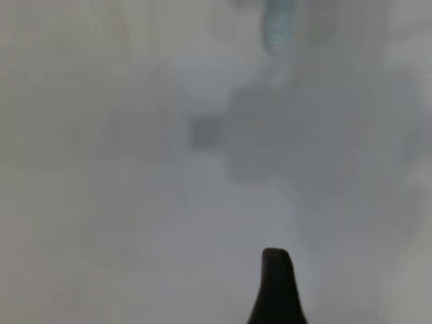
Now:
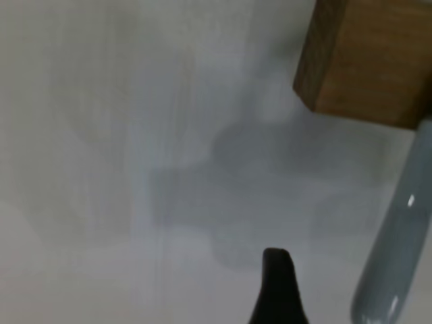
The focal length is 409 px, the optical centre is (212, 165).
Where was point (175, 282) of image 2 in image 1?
[172, 99]
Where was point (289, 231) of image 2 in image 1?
[245, 48]
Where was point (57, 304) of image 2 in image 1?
[94, 125]
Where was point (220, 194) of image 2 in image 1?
[194, 24]
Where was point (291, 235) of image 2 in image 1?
[247, 52]
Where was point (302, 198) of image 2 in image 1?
[250, 20]
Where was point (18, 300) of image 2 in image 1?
[67, 123]
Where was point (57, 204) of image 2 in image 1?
[87, 44]
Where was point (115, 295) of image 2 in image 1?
[132, 113]
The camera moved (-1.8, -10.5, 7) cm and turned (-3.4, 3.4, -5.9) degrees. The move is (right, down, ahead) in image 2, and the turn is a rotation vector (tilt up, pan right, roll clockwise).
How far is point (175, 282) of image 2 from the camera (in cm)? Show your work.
In image 1: (172, 99)
Lens distortion: small
Without the rotation = (172, 99) rotated by (3.4, -3.4, 5.9) degrees = (155, 68)
Parallax in y = 68 − 282 = -214 px
Pixels from centre = 68 − 165 = -97 px
Depth = (focal length × move down − pixels from centre × move ahead) ÷ parallax = (409 × (-10.5) − (-97) × 7) ÷ (-214) = (-4294.5 − (-679)) ÷ (-214) = -3615.5 ÷ (-214) = 16.9 cm
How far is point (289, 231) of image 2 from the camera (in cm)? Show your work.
In image 1: (245, 48)
Lens distortion: small
Without the rotation = (245, 48) rotated by (3.4, -3.4, 5.9) degrees = (234, 25)
Parallax in y = 25 − 231 = -206 px
Pixels from centre = 25 − 165 = -140 px
Depth = (focal length × move down − pixels from centre × move ahead) ÷ parallax = (409 × (-10.5) − (-140) × 7) ÷ (-206) = (-4294.5 − (-980)) ÷ (-206) = -3314.5 ÷ (-206) = 16.1 cm
